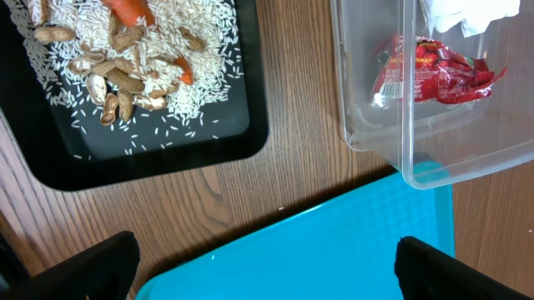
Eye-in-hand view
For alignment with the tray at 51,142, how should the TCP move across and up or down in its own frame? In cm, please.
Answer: left by 18.2 cm, down by 2.0 cm
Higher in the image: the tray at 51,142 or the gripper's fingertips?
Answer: the tray at 51,142
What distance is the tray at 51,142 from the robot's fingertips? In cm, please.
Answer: 22.7 cm
